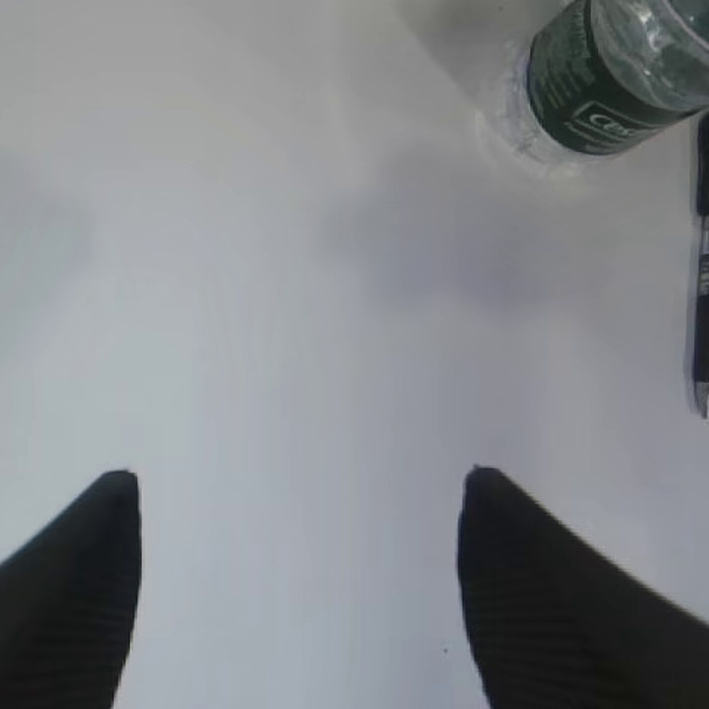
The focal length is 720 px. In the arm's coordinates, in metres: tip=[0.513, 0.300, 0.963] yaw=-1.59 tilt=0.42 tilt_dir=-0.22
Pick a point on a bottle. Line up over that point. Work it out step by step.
Bottle: pixel (641, 68)
Where the gripper would land: (255, 424)
Offset right in the picture ≈ 0.118 m
Offset up in the picture ≈ 0.120 m
Picture right, in the arm's axes = (cos(yaw), sin(yaw)) = (cos(-1.59), sin(-1.59)) = (-0.019, -1.000)
Picture up, in the arm's axes = (-sin(yaw), cos(yaw)) = (1.000, -0.019)
Move = offset right × picture right + offset up × picture up = 0.118 × (-0.019, -1.000) + 0.120 × (1.000, -0.019) = (0.118, -0.120) m
Goal = tip + move = (0.513, 0.300) + (0.118, -0.120) = (0.631, 0.180) m
Length of the move = √(0.118² + (-0.120)²) = 0.168 m
Already lined up (within 0.02 m)? 0.168 ≥ 0.02, so no
